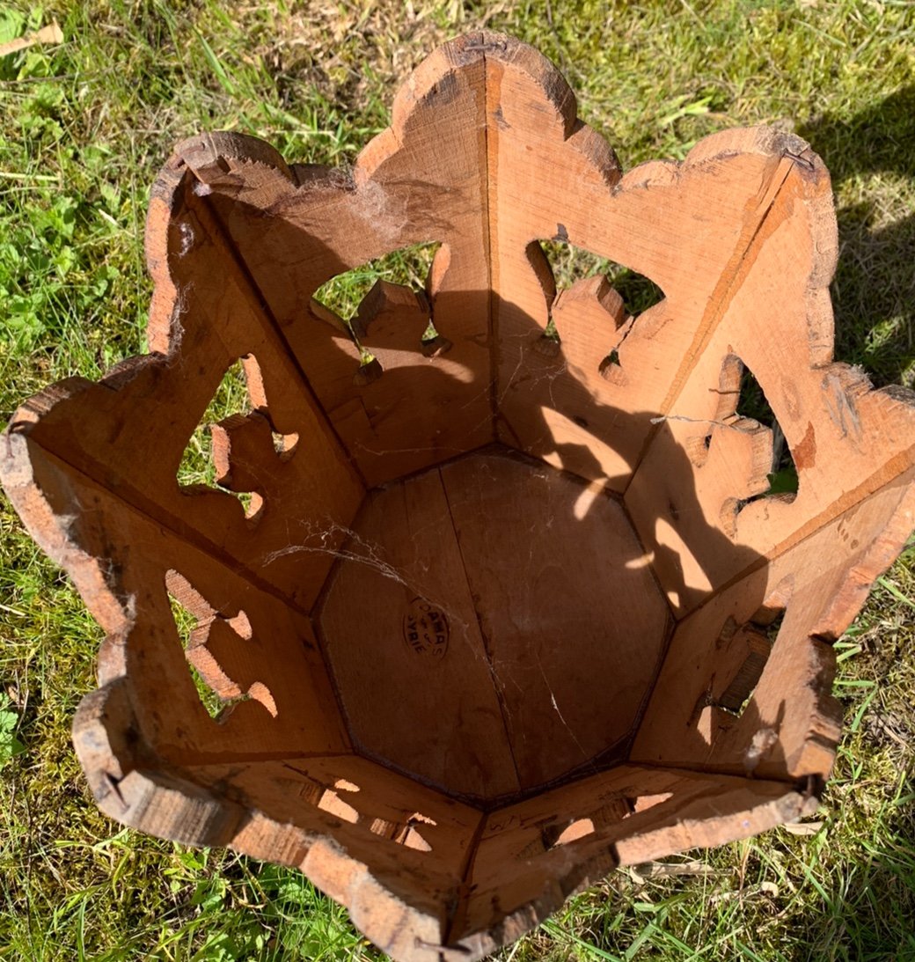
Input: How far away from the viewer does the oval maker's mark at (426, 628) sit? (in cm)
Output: 59.5 cm.
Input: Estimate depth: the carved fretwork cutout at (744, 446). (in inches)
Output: 20.2 in.
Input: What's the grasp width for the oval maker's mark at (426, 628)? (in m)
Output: 0.021 m.
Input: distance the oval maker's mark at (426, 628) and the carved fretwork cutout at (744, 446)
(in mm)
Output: 169 mm.
